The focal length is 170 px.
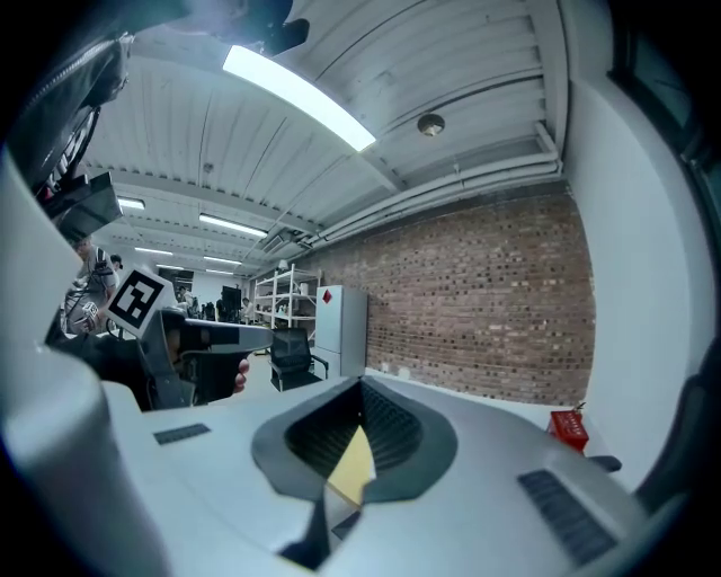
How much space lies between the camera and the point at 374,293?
2.358 metres

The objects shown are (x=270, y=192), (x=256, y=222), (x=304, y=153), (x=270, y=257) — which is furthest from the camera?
(x=270, y=257)

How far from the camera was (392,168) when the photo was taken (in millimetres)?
1677

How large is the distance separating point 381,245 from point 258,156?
6.201 ft

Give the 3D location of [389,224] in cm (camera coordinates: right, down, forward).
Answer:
(39.6, -95.8, 228.8)

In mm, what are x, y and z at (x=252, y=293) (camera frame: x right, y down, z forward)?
(-3468, 35, 4901)

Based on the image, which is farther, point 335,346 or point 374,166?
point 335,346

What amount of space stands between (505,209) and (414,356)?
188.4cm

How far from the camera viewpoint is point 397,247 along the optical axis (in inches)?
85.31

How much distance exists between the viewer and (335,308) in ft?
6.576

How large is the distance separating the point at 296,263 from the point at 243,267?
1.966 metres

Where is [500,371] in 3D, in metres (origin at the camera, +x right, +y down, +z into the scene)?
(1.305, 0.738, 1.239)

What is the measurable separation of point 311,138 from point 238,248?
3.879m

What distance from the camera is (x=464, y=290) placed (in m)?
1.568

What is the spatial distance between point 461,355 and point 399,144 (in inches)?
86.55

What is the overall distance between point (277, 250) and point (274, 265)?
87.3 cm

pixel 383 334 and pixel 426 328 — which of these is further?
pixel 383 334

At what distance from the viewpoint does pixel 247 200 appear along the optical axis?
2137mm

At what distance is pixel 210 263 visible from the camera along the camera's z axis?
159.48 inches

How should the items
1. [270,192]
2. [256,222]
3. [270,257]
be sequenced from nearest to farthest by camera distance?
[270,192] < [256,222] < [270,257]

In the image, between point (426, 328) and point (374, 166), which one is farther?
point (426, 328)

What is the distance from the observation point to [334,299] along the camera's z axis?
2.031 meters

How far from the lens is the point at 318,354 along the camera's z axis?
7.006 feet
